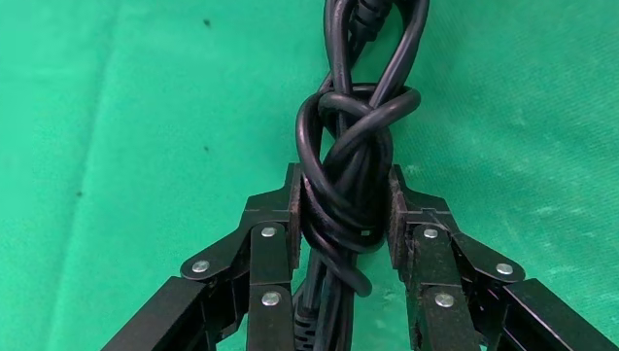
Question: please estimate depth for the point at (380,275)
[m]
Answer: 0.182

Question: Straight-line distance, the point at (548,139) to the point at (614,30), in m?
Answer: 0.044

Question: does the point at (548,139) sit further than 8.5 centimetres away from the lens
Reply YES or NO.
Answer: YES

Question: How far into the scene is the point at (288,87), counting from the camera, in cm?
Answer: 17.6

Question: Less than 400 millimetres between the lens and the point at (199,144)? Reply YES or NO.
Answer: YES

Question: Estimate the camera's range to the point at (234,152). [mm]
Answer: 186

